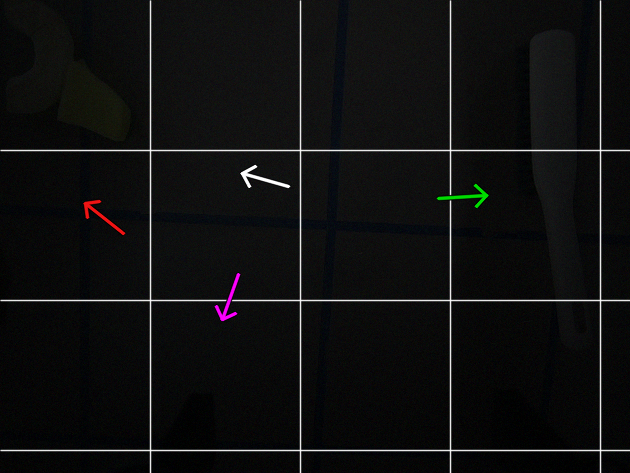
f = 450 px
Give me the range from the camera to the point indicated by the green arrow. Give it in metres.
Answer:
0.458
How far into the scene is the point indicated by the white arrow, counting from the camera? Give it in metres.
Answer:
0.452
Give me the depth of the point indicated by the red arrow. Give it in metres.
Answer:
0.452
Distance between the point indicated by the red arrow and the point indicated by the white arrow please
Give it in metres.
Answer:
0.160
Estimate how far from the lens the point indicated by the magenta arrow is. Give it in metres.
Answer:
0.468
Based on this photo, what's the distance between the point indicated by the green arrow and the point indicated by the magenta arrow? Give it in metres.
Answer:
0.296
